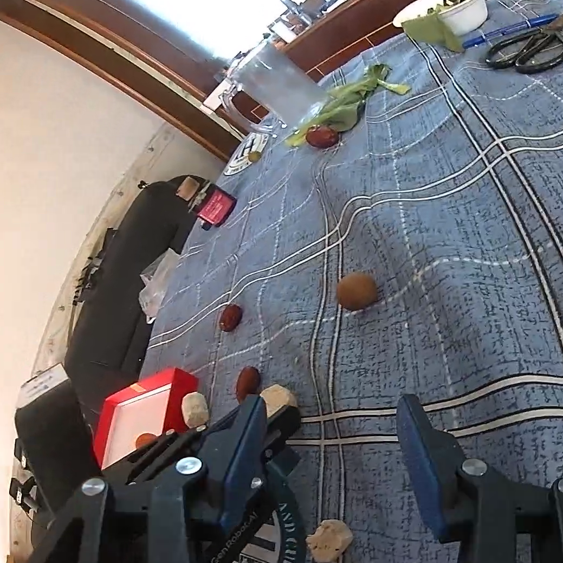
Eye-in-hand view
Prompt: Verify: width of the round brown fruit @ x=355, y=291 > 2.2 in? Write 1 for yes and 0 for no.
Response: 0

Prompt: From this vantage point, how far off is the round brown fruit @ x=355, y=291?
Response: 8.0 in.

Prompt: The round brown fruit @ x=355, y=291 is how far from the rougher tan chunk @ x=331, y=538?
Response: 5.6 in.

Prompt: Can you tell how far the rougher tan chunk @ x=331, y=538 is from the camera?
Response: 5.6 in.

